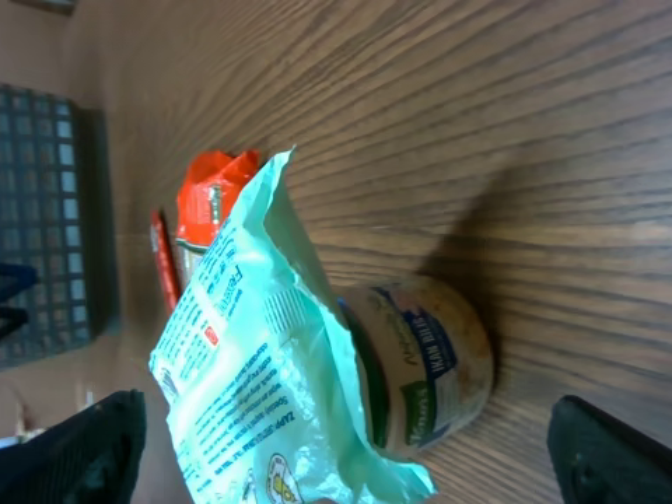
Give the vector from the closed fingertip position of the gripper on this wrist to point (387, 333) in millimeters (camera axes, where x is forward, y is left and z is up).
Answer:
(52, -14, 8)

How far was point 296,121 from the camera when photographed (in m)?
0.270

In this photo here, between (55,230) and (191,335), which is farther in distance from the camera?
(55,230)

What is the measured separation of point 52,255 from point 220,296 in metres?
0.590

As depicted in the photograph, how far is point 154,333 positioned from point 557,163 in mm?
495

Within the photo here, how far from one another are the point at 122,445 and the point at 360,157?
0.171 metres

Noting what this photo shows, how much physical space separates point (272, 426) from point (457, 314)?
92 mm

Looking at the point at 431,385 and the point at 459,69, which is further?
the point at 459,69

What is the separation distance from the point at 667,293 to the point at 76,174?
67.4 cm

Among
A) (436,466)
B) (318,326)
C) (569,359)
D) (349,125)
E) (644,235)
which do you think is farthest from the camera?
(349,125)

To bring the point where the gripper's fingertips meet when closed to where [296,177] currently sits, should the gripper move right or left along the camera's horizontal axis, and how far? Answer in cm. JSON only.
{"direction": "left", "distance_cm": 2.7}

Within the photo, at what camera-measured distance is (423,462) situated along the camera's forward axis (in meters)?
0.210

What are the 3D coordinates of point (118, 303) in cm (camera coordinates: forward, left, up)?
(66.3, 31.3, -7.4)

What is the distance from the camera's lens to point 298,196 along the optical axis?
27.3 centimetres

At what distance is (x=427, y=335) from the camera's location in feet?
0.507

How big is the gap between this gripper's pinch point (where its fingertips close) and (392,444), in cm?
5.2

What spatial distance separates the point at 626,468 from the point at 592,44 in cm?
12.5

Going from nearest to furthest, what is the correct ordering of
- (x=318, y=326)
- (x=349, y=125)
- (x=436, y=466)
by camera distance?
1. (x=318, y=326)
2. (x=436, y=466)
3. (x=349, y=125)

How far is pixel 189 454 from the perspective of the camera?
5.56 inches

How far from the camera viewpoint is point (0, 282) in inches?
15.79

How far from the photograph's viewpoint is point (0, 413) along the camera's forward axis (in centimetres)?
83.2

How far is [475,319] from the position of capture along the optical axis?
173mm

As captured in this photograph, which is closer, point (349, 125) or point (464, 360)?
point (464, 360)

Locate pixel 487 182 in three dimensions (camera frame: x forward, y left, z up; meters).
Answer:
(0.171, -0.058, 0.026)

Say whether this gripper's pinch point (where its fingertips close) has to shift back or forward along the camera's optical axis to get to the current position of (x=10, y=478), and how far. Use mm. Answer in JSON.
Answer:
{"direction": "back", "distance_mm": 33}

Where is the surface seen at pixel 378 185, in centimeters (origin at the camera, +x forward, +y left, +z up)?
(21.8, -2.1, 3.2)

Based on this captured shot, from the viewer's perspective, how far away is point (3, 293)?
40.2 centimetres
